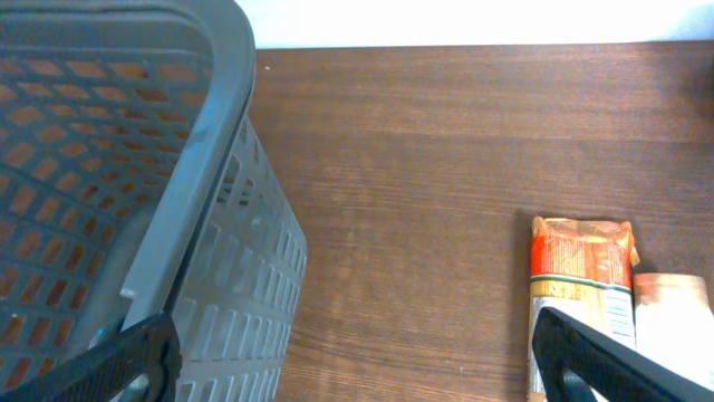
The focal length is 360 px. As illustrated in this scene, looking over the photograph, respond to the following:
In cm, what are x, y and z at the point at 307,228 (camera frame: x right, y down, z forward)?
(-6.0, 3.1, 43.0)

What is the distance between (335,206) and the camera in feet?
1.43

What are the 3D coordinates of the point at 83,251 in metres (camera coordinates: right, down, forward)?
(-0.301, 0.054, 0.392)

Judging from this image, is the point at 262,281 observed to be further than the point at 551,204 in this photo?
No

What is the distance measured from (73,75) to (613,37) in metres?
0.58

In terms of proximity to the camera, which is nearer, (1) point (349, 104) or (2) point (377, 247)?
(2) point (377, 247)

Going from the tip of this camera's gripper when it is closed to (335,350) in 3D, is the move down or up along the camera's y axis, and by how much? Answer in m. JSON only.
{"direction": "down", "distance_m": 0.117}

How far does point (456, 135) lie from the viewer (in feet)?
1.47

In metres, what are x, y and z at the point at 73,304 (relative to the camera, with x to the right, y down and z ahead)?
(-0.307, 0.110, 0.385)

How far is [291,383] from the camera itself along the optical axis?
0.36 meters

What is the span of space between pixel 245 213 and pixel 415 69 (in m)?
0.37

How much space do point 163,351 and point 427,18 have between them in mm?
502

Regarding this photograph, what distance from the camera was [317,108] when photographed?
50.1cm

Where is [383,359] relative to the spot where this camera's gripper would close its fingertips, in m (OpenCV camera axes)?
(0.025, 0.122, 0.263)

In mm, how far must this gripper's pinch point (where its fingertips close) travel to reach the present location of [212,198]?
77

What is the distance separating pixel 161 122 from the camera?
0.29 metres

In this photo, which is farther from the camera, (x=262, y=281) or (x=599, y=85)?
(x=599, y=85)

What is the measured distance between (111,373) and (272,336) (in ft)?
0.83

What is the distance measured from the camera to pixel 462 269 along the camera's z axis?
1.249 feet

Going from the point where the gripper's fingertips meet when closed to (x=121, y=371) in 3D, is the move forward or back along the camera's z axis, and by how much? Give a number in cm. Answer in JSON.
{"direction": "back", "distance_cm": 2.1}

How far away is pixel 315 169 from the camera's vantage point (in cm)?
46.2

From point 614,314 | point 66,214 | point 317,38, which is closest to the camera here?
point 614,314

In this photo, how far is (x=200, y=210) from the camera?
0.13 metres

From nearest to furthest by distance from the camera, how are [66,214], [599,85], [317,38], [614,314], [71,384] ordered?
[71,384] < [614,314] < [66,214] < [599,85] < [317,38]

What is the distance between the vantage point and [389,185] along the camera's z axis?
1.426 ft

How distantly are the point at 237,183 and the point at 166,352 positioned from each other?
11.2cm

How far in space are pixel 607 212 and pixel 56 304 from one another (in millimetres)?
580
